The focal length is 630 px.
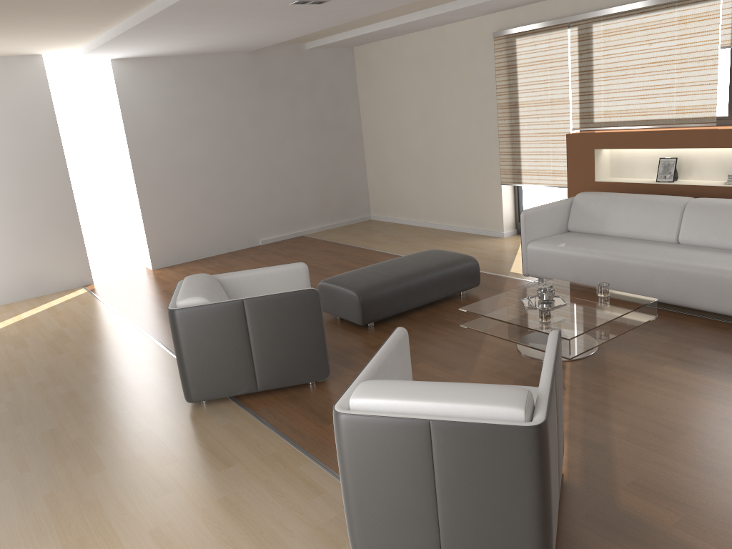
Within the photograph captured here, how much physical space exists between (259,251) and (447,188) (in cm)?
257

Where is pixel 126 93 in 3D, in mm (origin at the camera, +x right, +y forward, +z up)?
(-2797, 7415, 2119)

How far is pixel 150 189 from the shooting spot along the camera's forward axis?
7734 mm

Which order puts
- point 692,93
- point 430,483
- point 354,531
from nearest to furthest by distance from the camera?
point 430,483
point 354,531
point 692,93

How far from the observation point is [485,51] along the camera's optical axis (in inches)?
281

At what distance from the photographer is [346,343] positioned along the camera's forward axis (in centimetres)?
474

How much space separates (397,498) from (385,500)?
1.9 inches

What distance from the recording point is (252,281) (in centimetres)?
449

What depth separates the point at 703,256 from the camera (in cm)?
462

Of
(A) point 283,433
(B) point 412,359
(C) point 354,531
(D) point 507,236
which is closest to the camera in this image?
(C) point 354,531

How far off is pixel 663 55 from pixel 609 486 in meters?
4.24

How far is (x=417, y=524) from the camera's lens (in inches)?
88.9

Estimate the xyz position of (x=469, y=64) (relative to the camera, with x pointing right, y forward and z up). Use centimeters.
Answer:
(120, 738, 244)

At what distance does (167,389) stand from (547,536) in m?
2.88

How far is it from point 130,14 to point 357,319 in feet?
9.97

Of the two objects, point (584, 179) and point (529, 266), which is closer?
point (529, 266)

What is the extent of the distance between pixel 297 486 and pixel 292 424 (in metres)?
0.62

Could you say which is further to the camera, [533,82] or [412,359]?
[533,82]

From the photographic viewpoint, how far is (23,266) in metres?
7.06

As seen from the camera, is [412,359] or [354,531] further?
[412,359]

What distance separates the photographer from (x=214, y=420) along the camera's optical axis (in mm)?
3746

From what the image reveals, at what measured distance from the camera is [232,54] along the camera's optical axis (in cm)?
808

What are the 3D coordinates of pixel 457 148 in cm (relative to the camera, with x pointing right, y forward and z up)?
(113, 787, 157)
